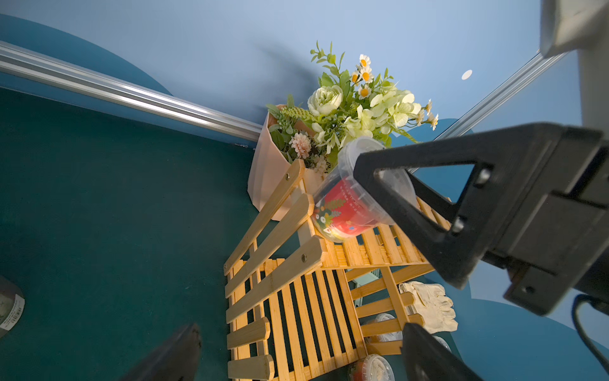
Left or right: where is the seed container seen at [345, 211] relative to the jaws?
Right

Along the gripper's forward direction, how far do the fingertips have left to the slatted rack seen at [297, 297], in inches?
9.6 in

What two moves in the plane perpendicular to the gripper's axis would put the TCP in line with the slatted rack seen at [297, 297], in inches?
0.2 in to the left, 10.1 in down

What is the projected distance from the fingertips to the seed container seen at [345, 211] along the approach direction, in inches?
3.1 in

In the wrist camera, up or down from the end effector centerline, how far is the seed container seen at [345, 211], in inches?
0.5 in up

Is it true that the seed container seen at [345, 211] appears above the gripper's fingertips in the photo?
Yes

